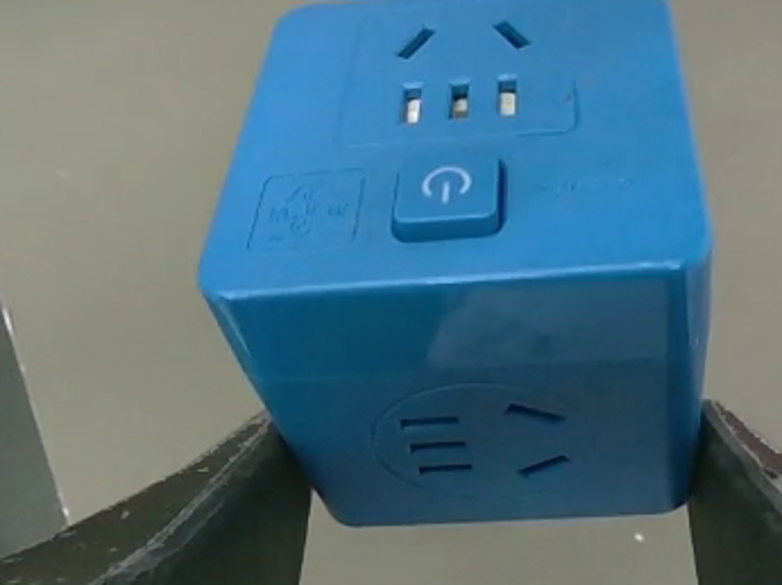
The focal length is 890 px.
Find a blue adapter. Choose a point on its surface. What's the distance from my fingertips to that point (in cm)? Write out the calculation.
Where the fingertips would meet: at (503, 418), depth ≈ 14.9 cm
Blue adapter: at (452, 273), depth ≈ 9.7 cm
Forward = object depth − fingertip depth = 9.7 − 14.9 = -5.2 cm
Right of the fingertips ≈ -0.4 cm
Down from the fingertips ≈ -2.3 cm
Distance = √(forward² + right² + down²) = √((-5.2)² + (-0.4)² + (-2.3)²) = 5.7 cm
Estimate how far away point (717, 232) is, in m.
0.39
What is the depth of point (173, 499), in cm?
9.8
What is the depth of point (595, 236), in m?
0.10
